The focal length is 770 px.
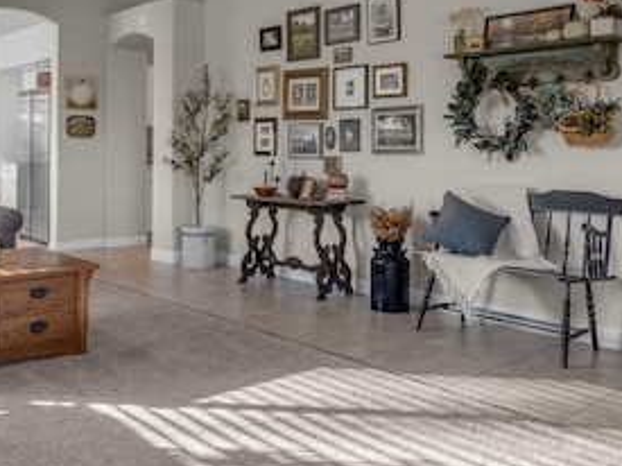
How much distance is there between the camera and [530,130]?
16.2 feet

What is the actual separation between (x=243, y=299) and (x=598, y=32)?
2935 millimetres

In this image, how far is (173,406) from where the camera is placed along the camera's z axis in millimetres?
3437

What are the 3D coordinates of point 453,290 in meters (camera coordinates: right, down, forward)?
(0.82, 0.33, 4.79)

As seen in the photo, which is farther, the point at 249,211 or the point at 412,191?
the point at 249,211

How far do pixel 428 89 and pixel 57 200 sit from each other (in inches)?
164

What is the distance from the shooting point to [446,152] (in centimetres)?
541

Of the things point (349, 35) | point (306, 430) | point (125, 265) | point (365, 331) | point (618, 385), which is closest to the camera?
point (306, 430)

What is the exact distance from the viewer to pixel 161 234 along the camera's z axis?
743 cm

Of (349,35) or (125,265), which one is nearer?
(349,35)

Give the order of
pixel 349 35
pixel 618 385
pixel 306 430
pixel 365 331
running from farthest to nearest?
pixel 349 35
pixel 365 331
pixel 618 385
pixel 306 430

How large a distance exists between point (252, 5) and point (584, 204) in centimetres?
348

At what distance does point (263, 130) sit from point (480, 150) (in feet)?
7.11

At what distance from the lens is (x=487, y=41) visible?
501 cm

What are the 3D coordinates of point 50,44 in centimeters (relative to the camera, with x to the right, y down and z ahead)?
(-276, -200, 772)

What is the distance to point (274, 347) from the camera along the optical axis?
4456 mm

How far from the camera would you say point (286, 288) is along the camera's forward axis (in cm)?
620

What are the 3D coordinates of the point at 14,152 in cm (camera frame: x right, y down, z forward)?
(-360, -96, 889)

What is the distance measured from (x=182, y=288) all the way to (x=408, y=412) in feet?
9.54

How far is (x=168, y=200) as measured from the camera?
7.35 meters

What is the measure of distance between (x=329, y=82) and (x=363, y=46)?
426 millimetres

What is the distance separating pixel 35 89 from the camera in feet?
27.0

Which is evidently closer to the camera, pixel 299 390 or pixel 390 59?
pixel 299 390
